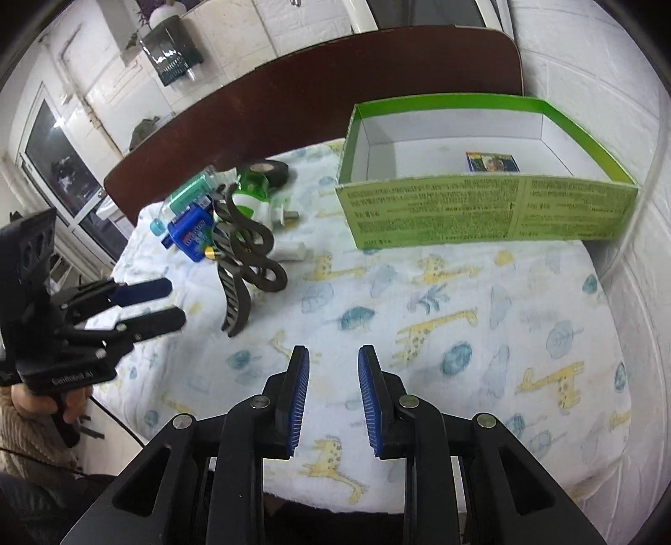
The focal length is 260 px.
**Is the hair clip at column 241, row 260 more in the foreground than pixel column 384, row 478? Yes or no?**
No.

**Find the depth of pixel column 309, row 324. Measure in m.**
0.193 meters or so.

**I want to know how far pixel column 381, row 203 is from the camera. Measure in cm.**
Its depth is about 17.4 centimeters.

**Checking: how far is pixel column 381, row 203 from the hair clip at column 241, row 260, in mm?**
Approximately 110 millimeters.

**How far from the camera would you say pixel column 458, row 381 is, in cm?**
Approximately 13.5 centimeters.

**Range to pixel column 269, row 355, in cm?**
It's about 18.7 centimeters away.

